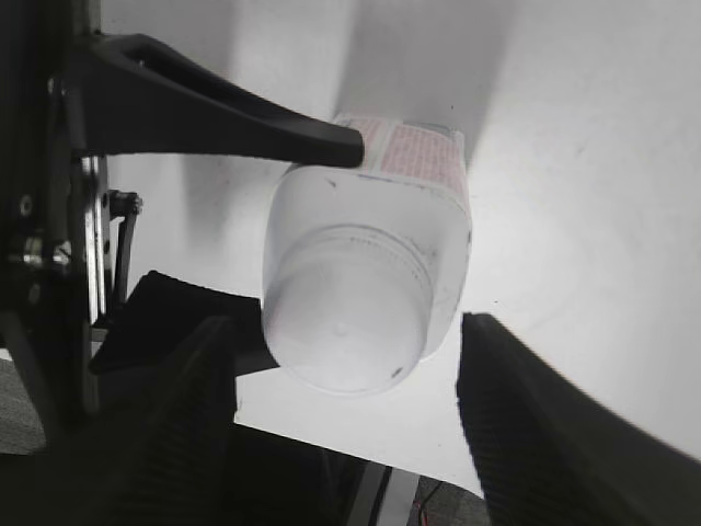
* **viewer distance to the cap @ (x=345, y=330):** 11.9 cm
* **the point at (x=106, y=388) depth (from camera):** 14.7 cm
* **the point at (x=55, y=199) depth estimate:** 13.4 cm
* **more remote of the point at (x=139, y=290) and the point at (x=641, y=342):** the point at (x=641, y=342)
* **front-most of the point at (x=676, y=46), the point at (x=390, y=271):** the point at (x=390, y=271)
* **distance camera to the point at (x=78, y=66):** 11.7 cm
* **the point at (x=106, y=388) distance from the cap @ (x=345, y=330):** 7.4 cm
